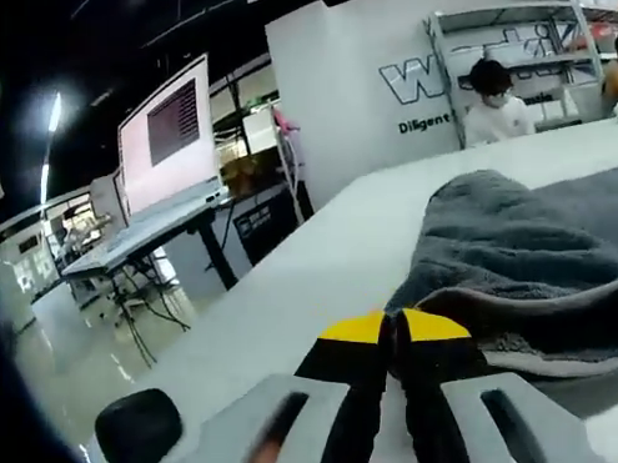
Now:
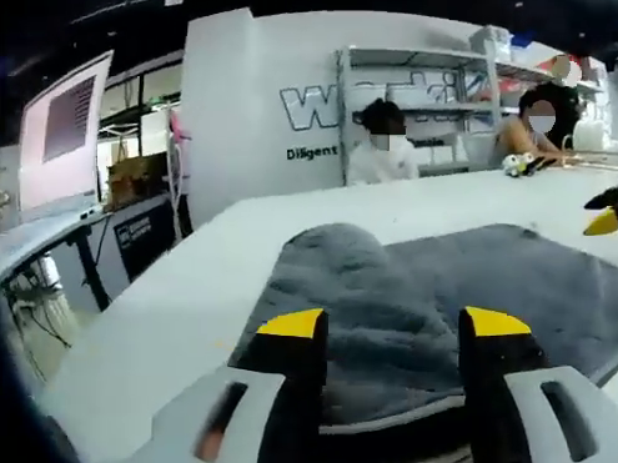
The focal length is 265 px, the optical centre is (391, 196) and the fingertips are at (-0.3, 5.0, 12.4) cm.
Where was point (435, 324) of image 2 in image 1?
[600, 243]
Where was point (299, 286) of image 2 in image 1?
[457, 229]
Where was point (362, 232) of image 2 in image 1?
[506, 177]
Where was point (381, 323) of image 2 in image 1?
[553, 244]
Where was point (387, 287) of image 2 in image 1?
[549, 216]
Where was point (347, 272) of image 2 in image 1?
[505, 209]
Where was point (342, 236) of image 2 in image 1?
[489, 181]
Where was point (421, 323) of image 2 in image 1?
[590, 242]
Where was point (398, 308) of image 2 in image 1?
[566, 230]
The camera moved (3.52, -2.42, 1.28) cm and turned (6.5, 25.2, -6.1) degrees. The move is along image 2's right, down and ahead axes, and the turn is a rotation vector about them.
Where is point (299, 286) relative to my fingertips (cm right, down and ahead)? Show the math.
In image 1: (457, 229)
Lens distortion: too large to triangulate
Estimated depth ≈ 25.1 cm
Right of the camera ≈ -9.6 cm
Down from the camera ≈ 9.3 cm
From the fingertips = (right, down, depth) - fingertips = (-9.6, 9.3, 25.1) - (-0.3, 5.0, 12.4) = (-9.3, 4.3, 12.7) cm
If I closed now, would that point be between the fingertips? no
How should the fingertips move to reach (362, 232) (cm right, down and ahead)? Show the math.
In image 1: (506, 177)
Lens distortion: too large to triangulate
Estimated depth ≈ 36.7 cm
Right of the camera = (x - centre x) × depth / focal length = (362 - 391) × 36.7 / 265 = -4.0 cm
Down from the camera = (y - centre y) × depth / focal length = (232 - 196) × 36.7 / 265 = 5.0 cm
From the fingertips = (right, down, depth) - fingertips = (-4.0, 5.0, 36.7) - (-0.3, 5.0, 12.4) = (-3.7, 0.0, 24.3) cm
If I closed now, would that point be between the fingertips? no
